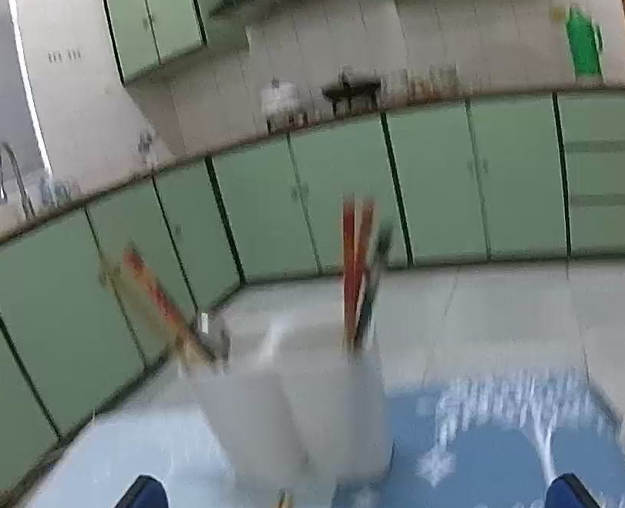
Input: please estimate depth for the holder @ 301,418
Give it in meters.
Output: That's 0.336 meters.
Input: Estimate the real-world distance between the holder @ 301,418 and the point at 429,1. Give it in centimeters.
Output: Just about 246.6 centimeters.
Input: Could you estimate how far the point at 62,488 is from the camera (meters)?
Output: 0.421 meters or so.
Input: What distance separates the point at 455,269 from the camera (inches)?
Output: I'd say 83.1 inches.
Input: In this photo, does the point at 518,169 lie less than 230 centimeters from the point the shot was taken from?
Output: Yes.
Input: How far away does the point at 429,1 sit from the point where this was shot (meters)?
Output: It's roughly 2.210 meters from the lens.
